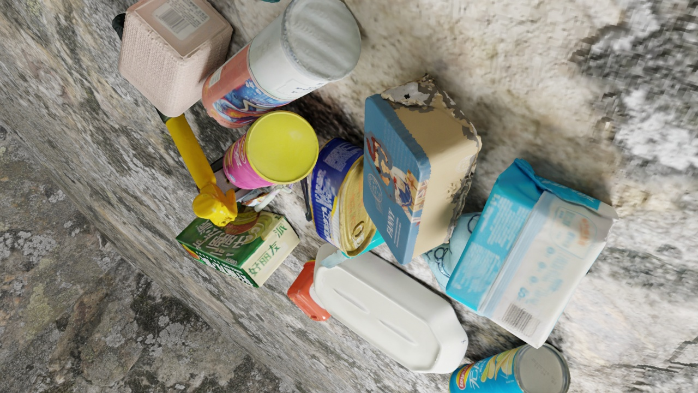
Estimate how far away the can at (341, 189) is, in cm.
55.9
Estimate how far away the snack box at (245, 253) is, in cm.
89.8
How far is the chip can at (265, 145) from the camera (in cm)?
57.6
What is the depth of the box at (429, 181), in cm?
44.5
